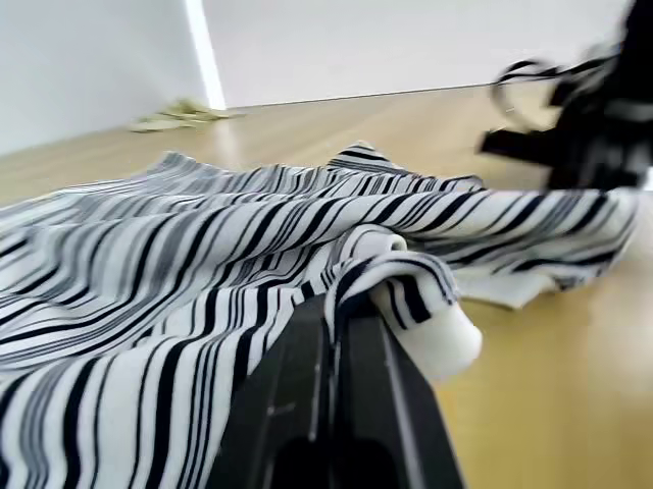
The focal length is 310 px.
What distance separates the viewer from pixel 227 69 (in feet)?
3.067

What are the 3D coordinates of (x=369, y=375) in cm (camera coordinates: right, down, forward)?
(0.8, 2.2, 6.0)

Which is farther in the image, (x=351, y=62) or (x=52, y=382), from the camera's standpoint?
(x=351, y=62)

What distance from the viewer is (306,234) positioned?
17.6 centimetres

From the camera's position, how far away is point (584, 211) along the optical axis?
0.154 m

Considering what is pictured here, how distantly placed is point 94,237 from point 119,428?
0.132 metres

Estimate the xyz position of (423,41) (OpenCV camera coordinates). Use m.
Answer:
(0.233, -0.563, 0.776)

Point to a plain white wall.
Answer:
[408,42]

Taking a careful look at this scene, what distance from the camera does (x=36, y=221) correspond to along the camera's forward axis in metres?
0.241

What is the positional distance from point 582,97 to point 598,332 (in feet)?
0.534

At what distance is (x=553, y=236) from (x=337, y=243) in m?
0.113

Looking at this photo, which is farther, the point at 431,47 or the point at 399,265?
the point at 431,47

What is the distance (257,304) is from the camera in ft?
0.487

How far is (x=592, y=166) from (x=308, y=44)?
87.0cm

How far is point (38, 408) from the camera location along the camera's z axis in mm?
102

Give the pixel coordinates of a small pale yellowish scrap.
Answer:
(185, 113)

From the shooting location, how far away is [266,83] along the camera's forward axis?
0.928 metres

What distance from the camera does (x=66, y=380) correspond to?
10.6cm

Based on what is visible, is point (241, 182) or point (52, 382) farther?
point (241, 182)
